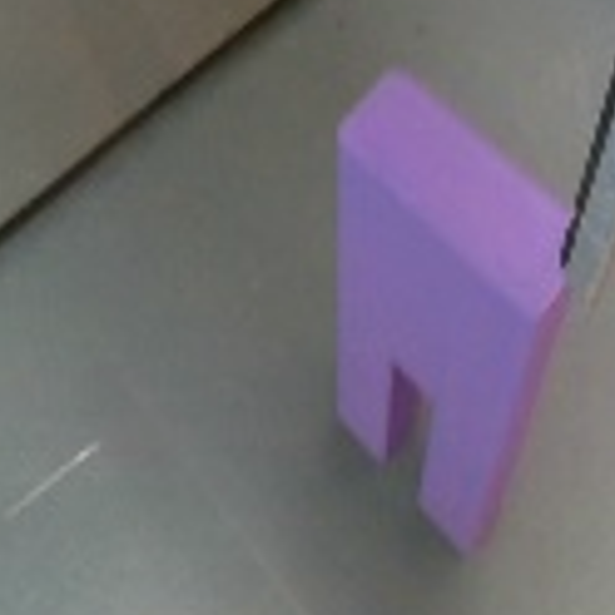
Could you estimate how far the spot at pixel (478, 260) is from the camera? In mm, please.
About 151mm.

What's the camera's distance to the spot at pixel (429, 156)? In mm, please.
About 161mm.

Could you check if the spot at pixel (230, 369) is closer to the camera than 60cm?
Yes.

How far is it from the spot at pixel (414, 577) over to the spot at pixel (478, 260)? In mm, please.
About 100mm.

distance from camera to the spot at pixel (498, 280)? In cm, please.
About 14.9cm.

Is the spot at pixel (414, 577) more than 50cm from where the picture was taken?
No.

